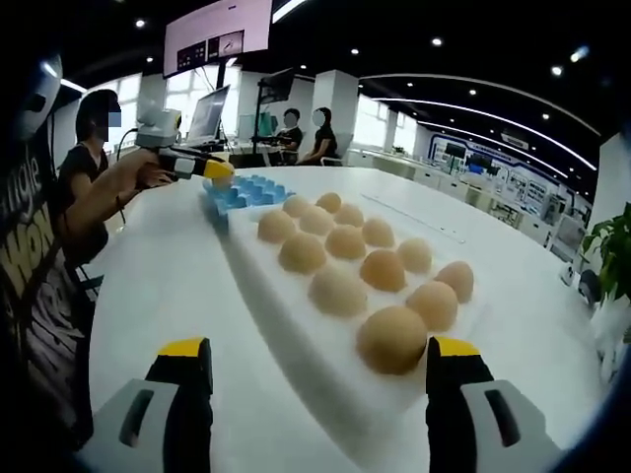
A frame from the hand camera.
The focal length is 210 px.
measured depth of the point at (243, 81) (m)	3.22
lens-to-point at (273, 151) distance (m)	2.10
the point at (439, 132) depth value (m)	5.49
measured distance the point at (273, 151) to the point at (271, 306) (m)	2.28
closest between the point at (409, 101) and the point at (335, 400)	point at (335, 400)
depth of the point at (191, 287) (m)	0.18
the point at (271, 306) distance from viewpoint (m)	0.15
